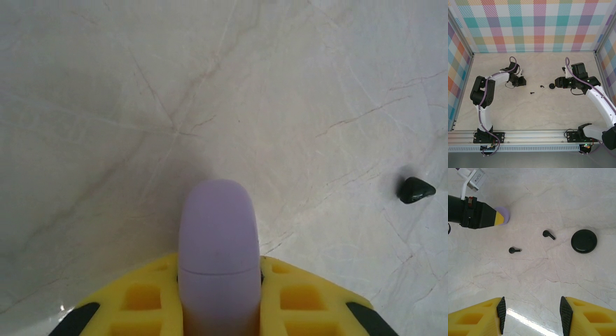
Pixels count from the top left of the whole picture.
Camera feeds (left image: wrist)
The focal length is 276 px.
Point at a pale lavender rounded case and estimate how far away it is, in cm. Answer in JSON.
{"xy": [218, 224], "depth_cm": 6.2}
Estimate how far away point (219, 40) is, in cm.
9.5
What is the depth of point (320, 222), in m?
0.137
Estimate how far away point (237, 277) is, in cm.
5.8
